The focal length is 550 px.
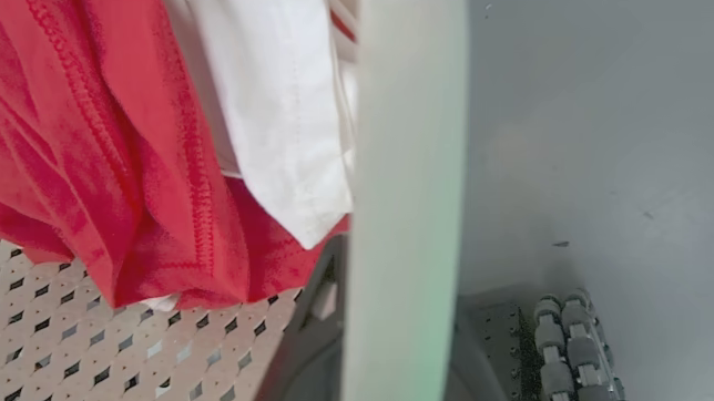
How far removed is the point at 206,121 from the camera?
0.531 ft

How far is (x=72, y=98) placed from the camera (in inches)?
5.82

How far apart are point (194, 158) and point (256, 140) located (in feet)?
0.06

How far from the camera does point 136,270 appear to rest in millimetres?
182

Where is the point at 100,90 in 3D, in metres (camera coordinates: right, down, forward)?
(-0.071, -0.030, 0.152)

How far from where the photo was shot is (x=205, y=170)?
0.538 feet

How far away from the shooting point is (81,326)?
205 mm

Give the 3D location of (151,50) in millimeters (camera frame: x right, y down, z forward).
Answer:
(-55, -40, 148)

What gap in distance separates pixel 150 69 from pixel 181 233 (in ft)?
0.16

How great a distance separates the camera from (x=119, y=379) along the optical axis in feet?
0.63

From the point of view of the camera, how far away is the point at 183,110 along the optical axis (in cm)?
15.8

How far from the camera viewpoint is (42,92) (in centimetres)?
14.6

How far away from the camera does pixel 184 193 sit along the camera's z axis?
0.17m

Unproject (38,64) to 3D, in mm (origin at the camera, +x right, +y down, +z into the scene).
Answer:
(-83, -35, 143)
